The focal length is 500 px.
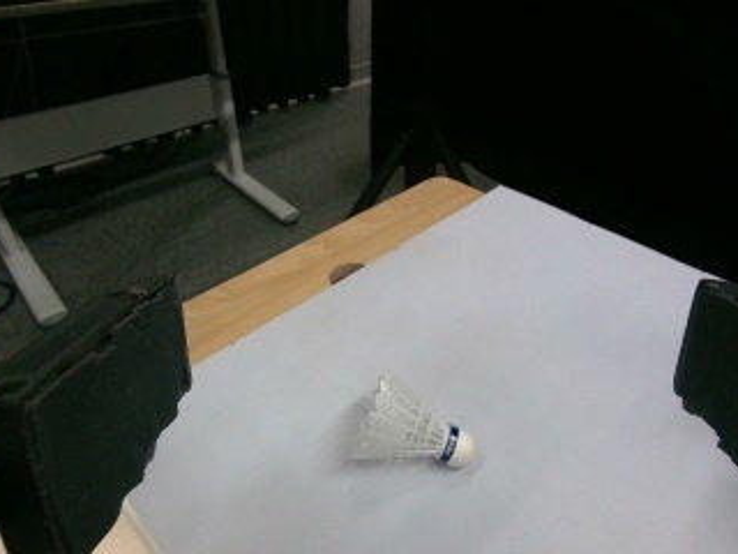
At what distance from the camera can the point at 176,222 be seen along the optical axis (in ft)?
5.698

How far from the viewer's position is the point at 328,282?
52.2 cm

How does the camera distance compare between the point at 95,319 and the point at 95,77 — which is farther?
the point at 95,77

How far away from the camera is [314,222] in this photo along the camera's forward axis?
173.8cm

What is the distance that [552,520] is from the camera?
31.1cm

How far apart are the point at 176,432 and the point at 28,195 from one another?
1.906 m

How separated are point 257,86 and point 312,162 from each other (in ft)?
1.949

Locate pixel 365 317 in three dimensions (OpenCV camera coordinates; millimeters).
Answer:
(-3, 36, 452)

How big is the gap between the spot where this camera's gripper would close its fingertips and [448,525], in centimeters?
24.7

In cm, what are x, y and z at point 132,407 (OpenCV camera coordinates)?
(-3.4, 1.9, 7.4)

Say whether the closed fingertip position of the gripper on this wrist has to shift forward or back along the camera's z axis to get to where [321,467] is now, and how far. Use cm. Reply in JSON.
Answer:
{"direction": "forward", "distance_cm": 22.6}

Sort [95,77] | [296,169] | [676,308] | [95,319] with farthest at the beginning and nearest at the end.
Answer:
1. [296,169]
2. [95,77]
3. [676,308]
4. [95,319]

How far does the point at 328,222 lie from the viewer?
1740 mm

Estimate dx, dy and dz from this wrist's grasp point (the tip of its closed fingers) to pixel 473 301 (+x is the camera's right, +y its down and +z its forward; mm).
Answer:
(86, 16, 360)

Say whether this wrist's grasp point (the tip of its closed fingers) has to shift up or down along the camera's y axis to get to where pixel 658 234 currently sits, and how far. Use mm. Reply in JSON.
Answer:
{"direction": "up", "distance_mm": 100}

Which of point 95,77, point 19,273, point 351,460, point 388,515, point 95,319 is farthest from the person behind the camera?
point 95,77

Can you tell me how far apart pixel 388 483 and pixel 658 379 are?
9.49 inches

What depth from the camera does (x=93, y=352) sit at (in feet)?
0.218

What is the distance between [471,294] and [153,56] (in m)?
1.774

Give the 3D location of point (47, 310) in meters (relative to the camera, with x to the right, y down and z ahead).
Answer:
(-0.850, 0.088, 1.337)

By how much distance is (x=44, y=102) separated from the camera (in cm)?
162.5

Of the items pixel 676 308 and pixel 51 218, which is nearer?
pixel 676 308

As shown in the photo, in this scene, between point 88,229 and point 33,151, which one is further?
point 88,229

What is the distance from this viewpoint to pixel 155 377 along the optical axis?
0.080 metres

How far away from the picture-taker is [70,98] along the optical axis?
5.467ft

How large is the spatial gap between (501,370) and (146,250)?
1464 mm

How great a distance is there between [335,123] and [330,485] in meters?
2.280
